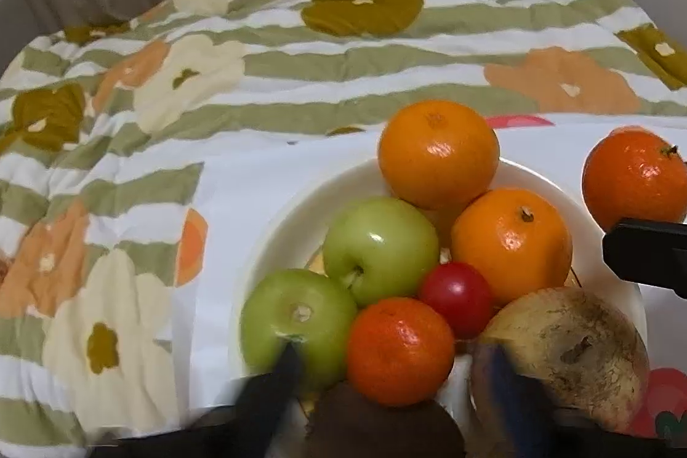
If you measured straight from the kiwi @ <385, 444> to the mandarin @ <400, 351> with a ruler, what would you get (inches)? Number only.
1.6
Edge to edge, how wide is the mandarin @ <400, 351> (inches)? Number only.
1.5
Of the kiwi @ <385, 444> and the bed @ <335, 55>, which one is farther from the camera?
bed
